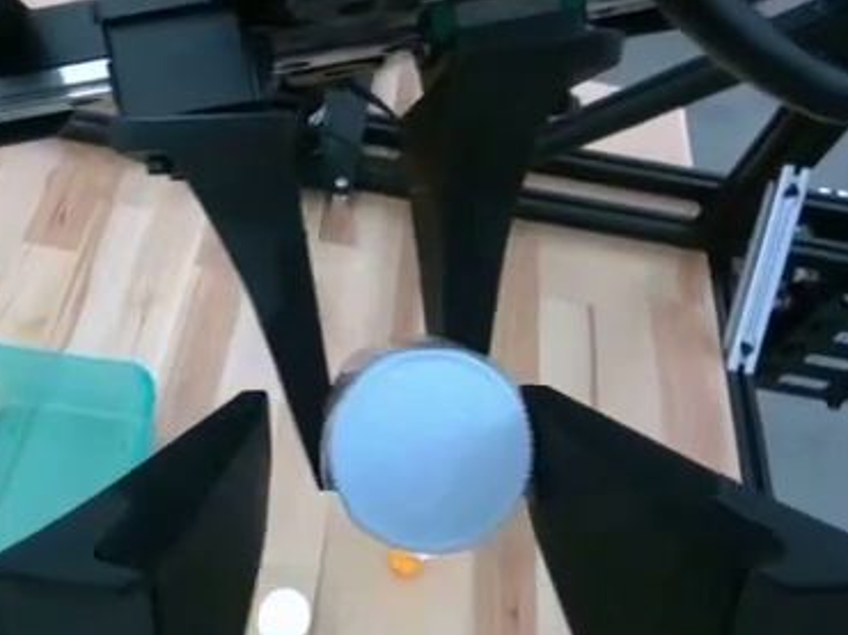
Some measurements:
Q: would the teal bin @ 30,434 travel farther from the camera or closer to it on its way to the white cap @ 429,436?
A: closer
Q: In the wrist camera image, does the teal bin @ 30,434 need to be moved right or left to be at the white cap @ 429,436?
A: right
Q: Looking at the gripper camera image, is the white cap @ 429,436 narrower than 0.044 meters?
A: yes
